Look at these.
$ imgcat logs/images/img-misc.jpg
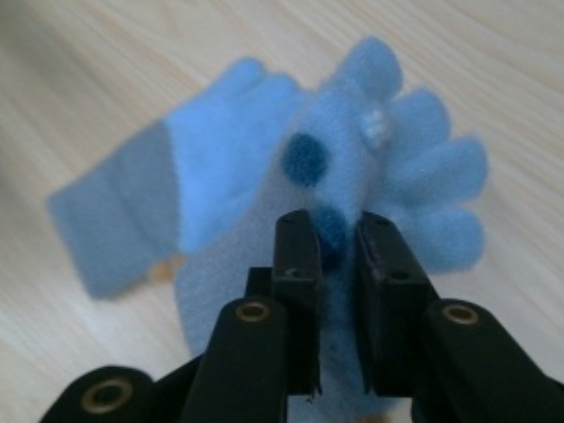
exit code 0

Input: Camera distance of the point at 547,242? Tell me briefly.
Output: Maybe 18.7cm.
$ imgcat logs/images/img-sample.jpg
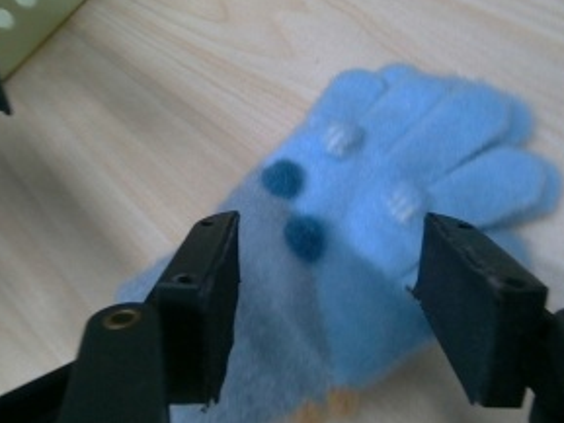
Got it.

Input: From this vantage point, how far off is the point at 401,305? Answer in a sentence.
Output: I'd estimate 11.4cm.
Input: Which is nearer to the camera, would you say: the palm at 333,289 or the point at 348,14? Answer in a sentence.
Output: The palm at 333,289 is in front.
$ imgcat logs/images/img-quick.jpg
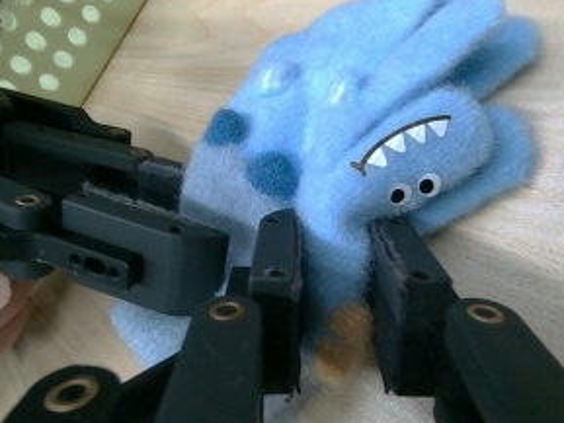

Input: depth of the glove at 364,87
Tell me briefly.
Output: About 10.7cm from the camera.
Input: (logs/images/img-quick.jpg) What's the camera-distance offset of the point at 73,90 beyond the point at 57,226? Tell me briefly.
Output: 13.9cm farther.
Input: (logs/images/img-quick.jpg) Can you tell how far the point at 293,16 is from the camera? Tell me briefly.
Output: Around 17.1cm.
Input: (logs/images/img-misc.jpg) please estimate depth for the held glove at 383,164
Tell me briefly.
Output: Somewhere near 10.4cm.
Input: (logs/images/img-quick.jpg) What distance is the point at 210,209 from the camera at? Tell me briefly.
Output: Roughly 11.9cm from the viewpoint.
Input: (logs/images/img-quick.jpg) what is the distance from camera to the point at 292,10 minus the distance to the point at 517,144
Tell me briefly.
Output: About 7.3cm further away.
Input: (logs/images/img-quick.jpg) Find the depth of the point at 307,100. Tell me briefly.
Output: Close to 11.4cm.
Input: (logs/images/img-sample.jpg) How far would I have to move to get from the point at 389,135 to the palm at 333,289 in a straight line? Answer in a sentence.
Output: That's roughly 5.6cm.
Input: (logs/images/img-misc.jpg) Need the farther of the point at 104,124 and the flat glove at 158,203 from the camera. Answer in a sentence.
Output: I think the point at 104,124.
